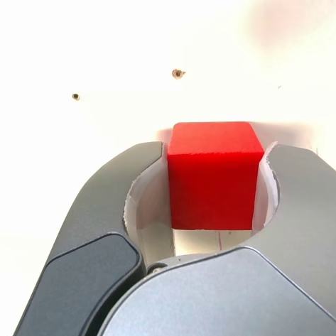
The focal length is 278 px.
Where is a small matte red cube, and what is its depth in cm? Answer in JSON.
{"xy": [214, 175], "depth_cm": 11.2}
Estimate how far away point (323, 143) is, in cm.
14.4
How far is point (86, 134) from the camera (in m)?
0.16
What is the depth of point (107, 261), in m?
0.07
